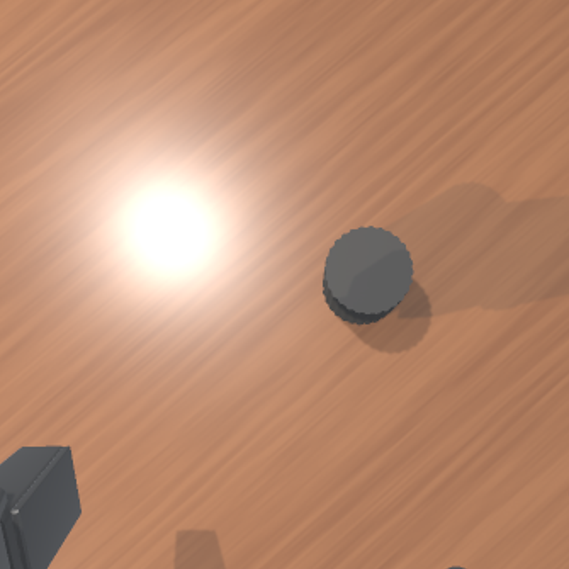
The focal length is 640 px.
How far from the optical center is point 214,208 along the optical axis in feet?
0.76

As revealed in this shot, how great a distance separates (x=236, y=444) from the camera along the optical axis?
0.708 ft

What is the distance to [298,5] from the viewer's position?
9.52 inches

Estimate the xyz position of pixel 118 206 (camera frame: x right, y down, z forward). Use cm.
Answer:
(-5.8, -2.7, 23.2)

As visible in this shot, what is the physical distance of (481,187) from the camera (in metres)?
0.23

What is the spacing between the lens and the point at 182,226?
0.23m

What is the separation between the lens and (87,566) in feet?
0.69

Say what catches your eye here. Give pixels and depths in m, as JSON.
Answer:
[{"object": "cap", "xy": [366, 276], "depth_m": 0.193}]

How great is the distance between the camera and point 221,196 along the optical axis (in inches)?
9.09

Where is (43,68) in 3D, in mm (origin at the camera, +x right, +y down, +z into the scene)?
(-85, -76, 241)

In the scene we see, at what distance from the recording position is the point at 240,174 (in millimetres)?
232
